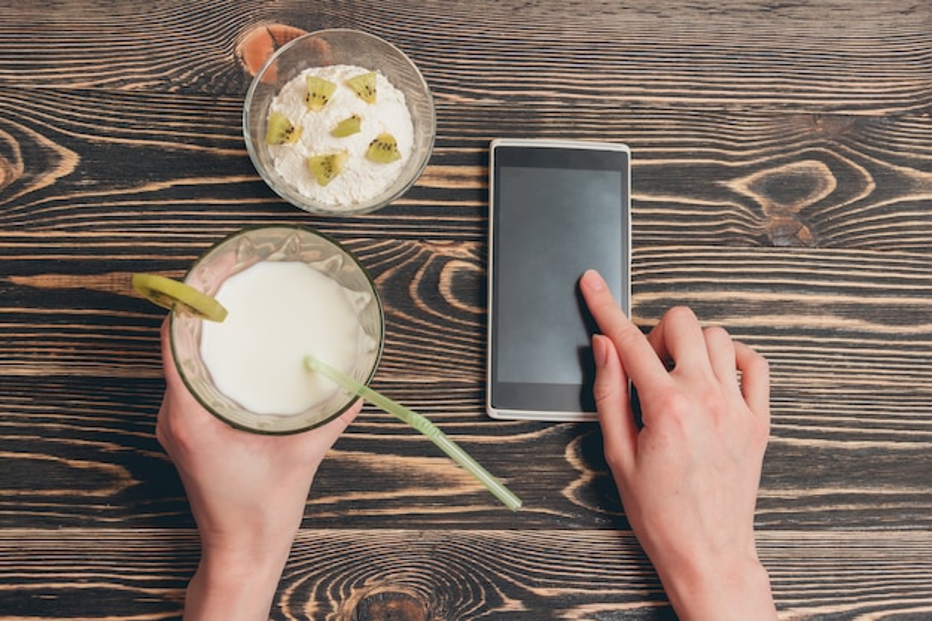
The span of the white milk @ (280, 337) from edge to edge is 0.07 m.
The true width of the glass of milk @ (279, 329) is 0.09 m.
